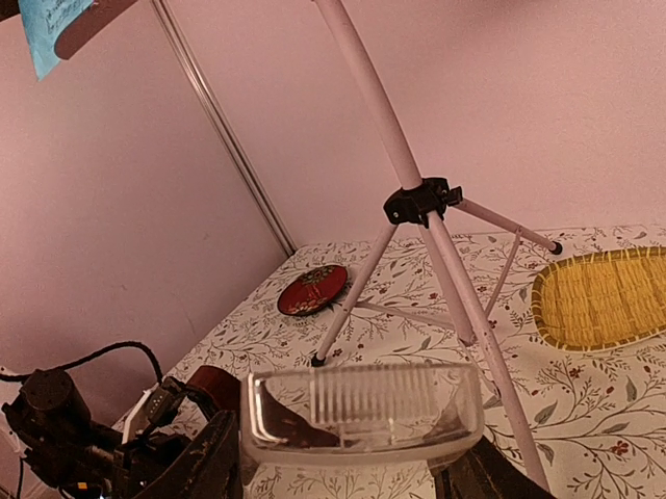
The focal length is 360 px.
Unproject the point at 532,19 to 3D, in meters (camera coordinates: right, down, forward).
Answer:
(0.273, -0.315, 0.367)

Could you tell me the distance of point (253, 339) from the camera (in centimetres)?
67.8

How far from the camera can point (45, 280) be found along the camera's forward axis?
0.578 m

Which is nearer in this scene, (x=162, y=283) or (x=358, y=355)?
(x=358, y=355)

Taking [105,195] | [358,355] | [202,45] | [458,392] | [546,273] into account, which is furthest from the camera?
[202,45]

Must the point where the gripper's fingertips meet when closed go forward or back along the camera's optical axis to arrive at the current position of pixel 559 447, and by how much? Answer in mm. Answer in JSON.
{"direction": "forward", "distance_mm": 157}

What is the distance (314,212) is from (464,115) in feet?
1.535

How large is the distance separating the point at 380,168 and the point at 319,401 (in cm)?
66.4

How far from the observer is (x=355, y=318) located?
0.596 meters

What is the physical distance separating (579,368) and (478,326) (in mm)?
187

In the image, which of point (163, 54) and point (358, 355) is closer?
point (358, 355)

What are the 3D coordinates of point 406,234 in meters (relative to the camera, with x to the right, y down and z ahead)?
(0.154, -0.028, 0.753)

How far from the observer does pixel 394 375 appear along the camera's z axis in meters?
0.064

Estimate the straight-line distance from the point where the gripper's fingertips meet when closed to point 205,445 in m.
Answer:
0.040

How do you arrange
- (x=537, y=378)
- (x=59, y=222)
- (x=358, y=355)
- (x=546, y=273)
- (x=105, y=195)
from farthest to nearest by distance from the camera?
1. (x=105, y=195)
2. (x=59, y=222)
3. (x=358, y=355)
4. (x=546, y=273)
5. (x=537, y=378)

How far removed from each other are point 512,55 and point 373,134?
30.6 centimetres

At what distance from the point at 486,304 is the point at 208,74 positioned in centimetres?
83.6

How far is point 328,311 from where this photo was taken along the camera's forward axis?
2.140 feet

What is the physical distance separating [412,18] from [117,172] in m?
0.690

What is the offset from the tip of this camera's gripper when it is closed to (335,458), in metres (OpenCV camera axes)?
(-0.001, -0.012, -0.034)

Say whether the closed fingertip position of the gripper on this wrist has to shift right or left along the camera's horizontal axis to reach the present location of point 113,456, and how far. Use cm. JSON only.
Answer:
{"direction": "left", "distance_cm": 21.9}

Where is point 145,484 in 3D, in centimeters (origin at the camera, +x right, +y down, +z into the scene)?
(-17.7, 22.2, 24.7)

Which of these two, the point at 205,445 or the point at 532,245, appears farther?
the point at 532,245

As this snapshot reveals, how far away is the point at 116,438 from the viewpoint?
29.7 centimetres

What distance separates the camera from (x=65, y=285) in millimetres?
610

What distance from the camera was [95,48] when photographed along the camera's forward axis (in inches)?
24.80

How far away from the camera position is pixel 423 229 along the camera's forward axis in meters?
0.309
